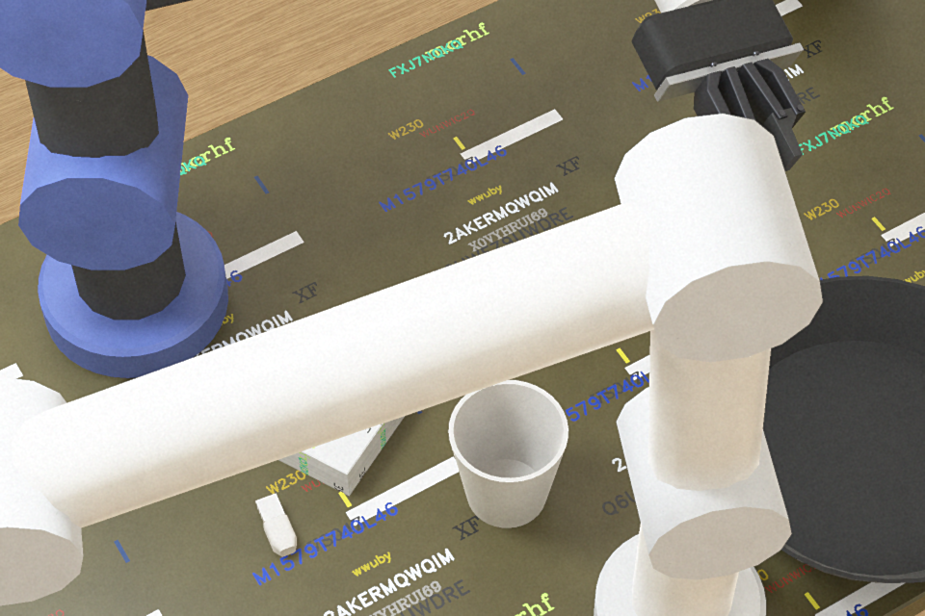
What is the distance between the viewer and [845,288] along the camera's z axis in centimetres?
152.1

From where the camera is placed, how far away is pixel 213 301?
152.4cm

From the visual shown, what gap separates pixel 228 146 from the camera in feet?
5.398

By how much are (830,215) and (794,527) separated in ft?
0.881

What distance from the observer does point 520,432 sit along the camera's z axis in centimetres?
146.2

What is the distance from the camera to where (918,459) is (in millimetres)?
1484

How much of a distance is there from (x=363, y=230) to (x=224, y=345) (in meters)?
0.139

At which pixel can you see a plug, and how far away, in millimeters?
(277,526), 1443 millimeters

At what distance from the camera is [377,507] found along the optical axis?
1.468 meters

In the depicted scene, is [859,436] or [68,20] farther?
[859,436]

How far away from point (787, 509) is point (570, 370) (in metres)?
0.182

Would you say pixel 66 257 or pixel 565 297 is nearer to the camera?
pixel 565 297

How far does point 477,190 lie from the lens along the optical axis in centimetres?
162.1

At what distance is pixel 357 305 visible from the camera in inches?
42.88

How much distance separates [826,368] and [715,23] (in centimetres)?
26.0

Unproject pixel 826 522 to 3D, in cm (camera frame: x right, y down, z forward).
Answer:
(24.3, 14.3, 145.7)

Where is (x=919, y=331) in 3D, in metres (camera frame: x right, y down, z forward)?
(0.320, 0.017, 1.526)

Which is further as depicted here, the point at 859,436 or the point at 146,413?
the point at 859,436
